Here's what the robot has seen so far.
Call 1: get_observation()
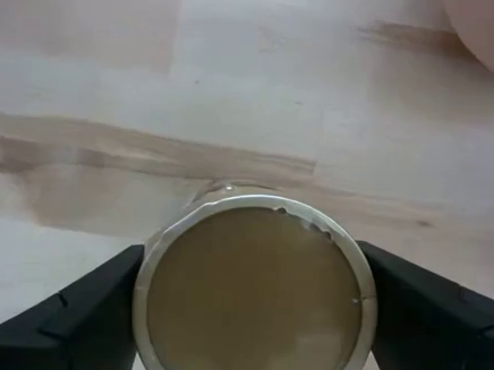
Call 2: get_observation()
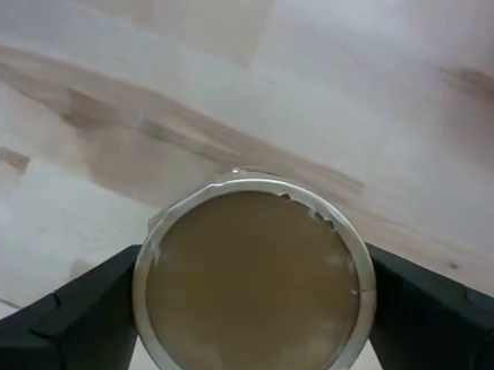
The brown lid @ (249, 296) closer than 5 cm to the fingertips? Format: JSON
{"value": true}
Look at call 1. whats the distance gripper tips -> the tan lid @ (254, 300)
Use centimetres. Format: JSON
{"value_cm": 2.3}
